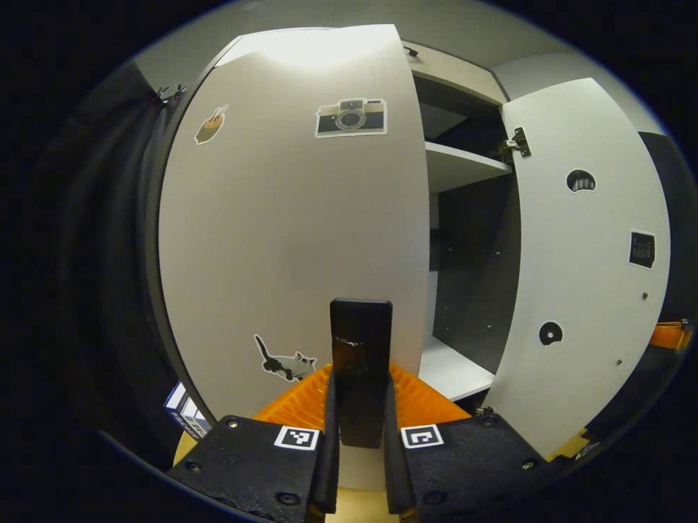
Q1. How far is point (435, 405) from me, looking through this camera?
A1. 8 cm from the camera.

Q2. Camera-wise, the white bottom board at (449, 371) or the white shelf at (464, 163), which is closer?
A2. The white shelf.

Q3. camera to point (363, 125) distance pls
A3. Roughly 12 cm.

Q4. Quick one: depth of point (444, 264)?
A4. 51 cm from the camera.

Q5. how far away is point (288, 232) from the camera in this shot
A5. Approximately 13 cm.

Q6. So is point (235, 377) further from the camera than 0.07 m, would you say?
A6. yes

